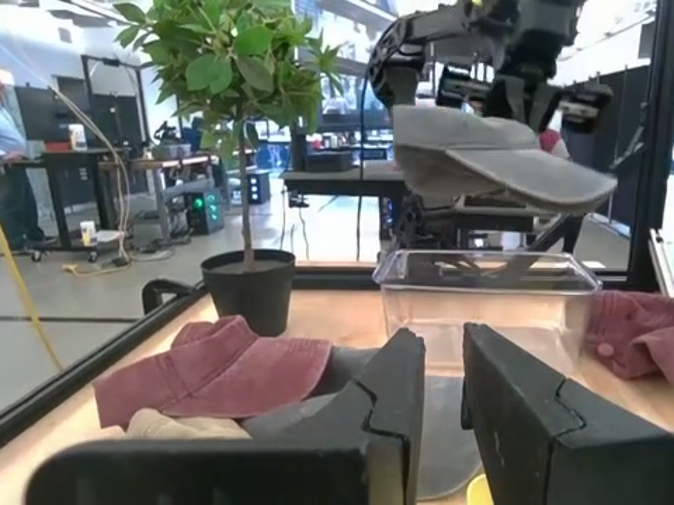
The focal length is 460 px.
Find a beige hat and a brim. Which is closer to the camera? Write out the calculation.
Beige hat: at (150, 425), depth ≈ 33.7 cm
Brim: at (270, 379), depth ≈ 38.7 cm
Compare the depths: 33.7 < 38.7
Answer: beige hat
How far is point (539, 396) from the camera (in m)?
0.069
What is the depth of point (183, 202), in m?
4.825
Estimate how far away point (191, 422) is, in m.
0.342
